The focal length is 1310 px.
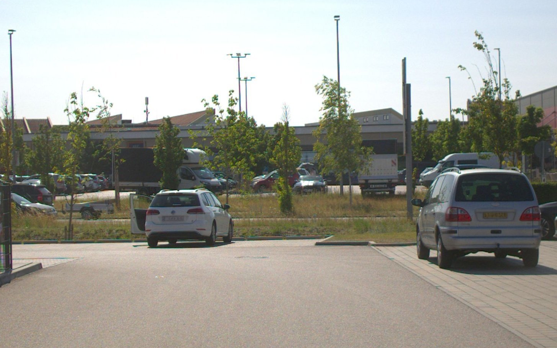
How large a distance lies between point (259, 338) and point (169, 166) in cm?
6696

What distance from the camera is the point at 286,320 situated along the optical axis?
46.2 feet

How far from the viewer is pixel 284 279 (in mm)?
19751

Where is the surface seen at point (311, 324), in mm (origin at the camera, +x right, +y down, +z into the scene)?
(346, 1553, 13570)

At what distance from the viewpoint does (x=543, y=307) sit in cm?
1595

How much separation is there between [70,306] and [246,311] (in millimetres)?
2025

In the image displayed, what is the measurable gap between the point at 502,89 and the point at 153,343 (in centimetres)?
3093

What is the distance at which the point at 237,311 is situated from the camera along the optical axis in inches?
586

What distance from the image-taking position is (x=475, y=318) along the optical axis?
1459 centimetres

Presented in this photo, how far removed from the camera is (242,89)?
4189 cm

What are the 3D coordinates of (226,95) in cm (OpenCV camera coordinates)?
(-168, -250, 4189)

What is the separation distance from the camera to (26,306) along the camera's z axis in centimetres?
1490

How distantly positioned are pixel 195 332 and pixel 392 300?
178 inches

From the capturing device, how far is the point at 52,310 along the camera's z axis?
47.8 ft

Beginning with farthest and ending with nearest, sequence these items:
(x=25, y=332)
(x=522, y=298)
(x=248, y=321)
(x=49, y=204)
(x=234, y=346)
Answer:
(x=49, y=204) → (x=522, y=298) → (x=248, y=321) → (x=25, y=332) → (x=234, y=346)

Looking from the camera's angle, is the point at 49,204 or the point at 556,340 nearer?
the point at 556,340

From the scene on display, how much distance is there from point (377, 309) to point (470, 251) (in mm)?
7959

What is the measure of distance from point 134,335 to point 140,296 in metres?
4.02

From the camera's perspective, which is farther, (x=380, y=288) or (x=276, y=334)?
(x=380, y=288)

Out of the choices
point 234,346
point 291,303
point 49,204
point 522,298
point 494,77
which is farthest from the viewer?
point 49,204

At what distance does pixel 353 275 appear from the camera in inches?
829

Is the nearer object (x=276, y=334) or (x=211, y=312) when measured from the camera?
(x=276, y=334)

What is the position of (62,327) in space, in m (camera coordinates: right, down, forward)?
(-2.14, 1.51, 12.94)
